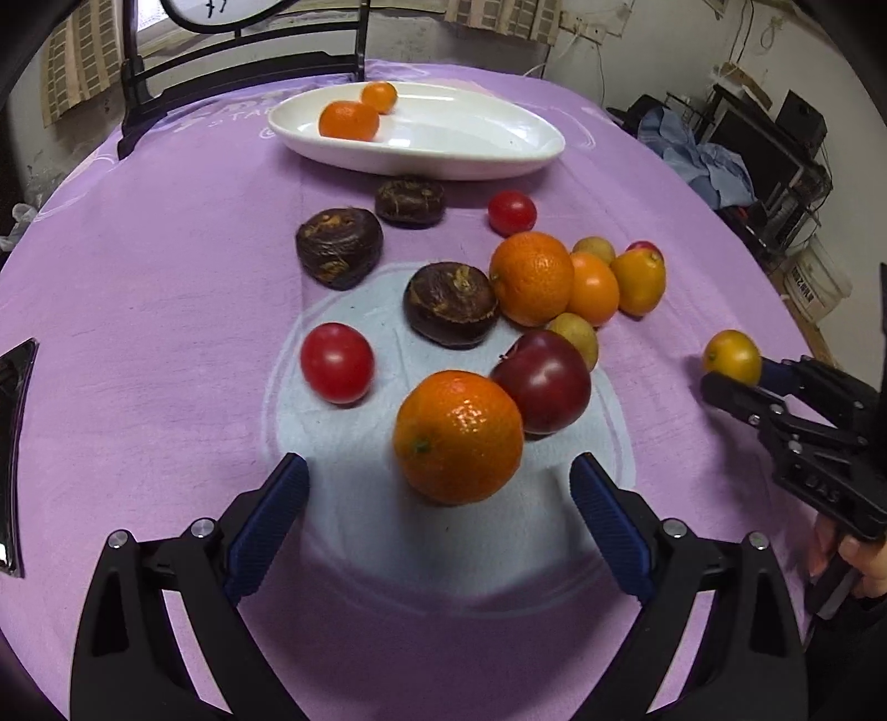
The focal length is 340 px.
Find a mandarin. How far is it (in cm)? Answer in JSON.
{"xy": [459, 437], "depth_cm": 9.3}
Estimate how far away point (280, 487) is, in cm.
8.9
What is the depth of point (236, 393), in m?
0.124
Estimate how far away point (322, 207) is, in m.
0.189
